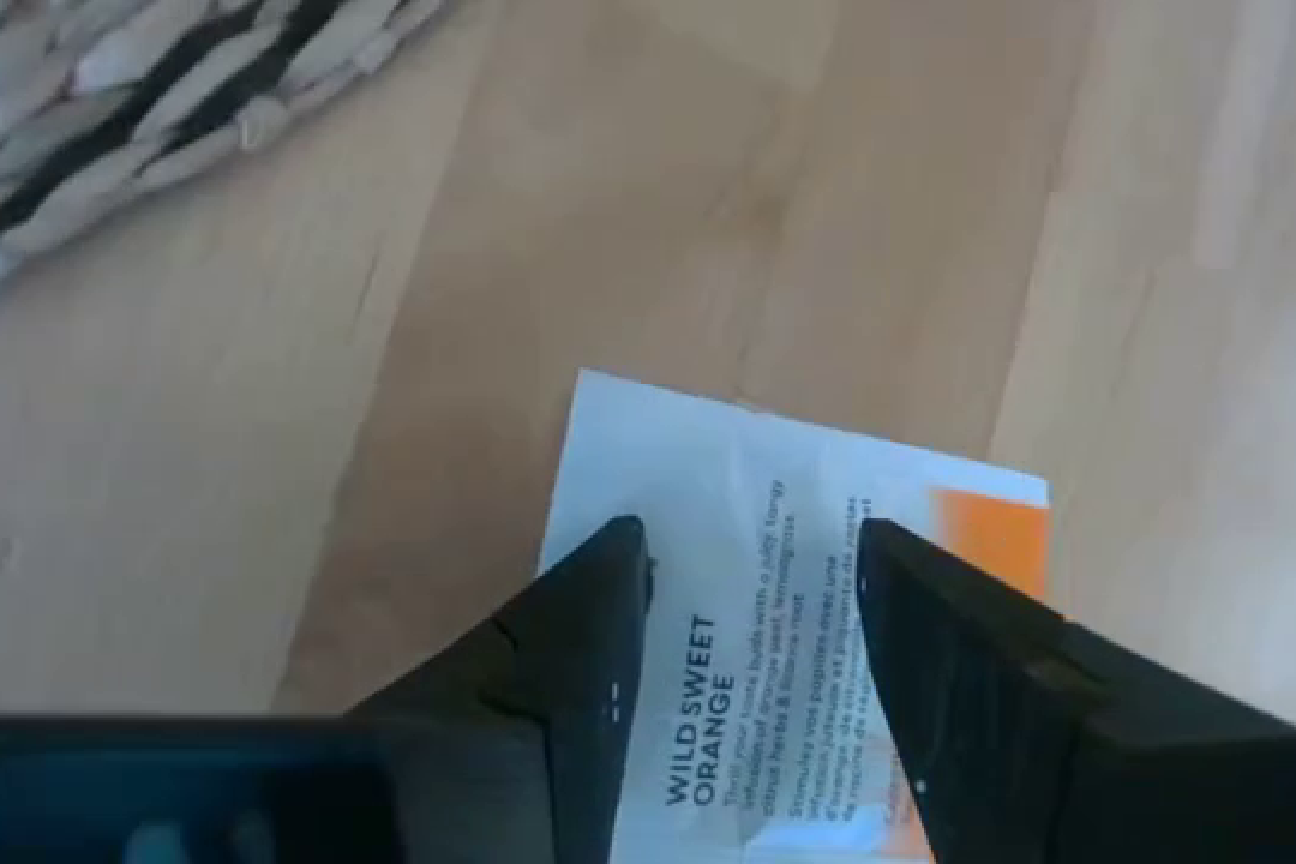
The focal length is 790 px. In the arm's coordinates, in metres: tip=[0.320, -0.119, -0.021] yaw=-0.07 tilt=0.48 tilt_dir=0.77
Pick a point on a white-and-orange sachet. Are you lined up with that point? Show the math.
White-and-orange sachet: pixel (793, 589)
Going straight down, the gripper lands at: (735, 565)
Error right in the picture ≈ 0.006 m
Error up in the picture ≈ -0.003 m
Picture right, in the arm's axes = (cos(yaw), sin(yaw)) = (cos(-0.07), sin(-0.07)) = (0.998, -0.070)
Picture up, in the arm's axes = (-sin(yaw), cos(yaw)) = (0.070, 0.998)
Move = error right · picture right + error up · picture up = 0.006 · (0.998, -0.070) + (-0.003) · (0.070, 0.998) = (0.006, -0.003) m
Target = tip + move = (0.320, -0.119) + (0.006, -0.003) = (0.326, -0.122) m
Length of the move = √(0.006² + (-0.003)²) = 0.007 m
Lined up (within 0.02 m)? 0.007 < 0.02, so yes
